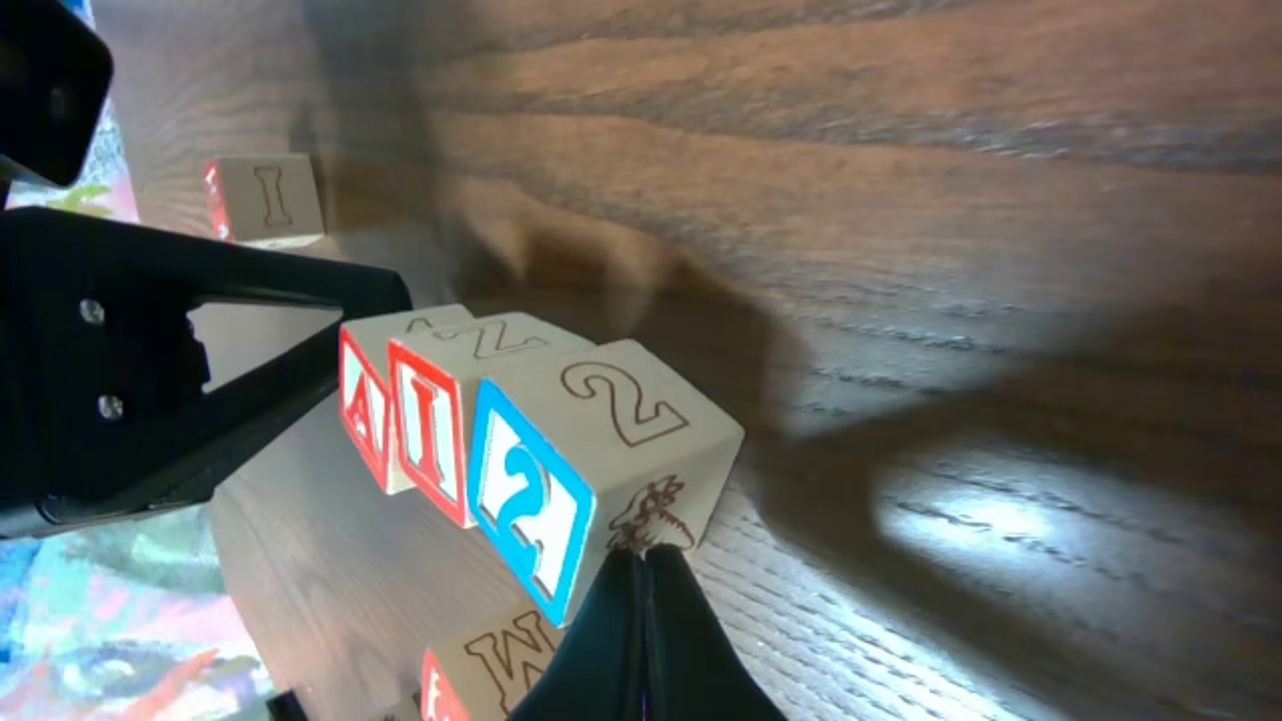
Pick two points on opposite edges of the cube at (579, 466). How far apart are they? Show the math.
True span ≈ 4.2 cm
Edge pixels: (481, 526), (701, 393)
Apparent span = √((701 - 481)² + (526 - 393)²) = 257 px
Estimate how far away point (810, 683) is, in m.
0.10
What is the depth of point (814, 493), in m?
0.09
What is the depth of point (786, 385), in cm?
9.4
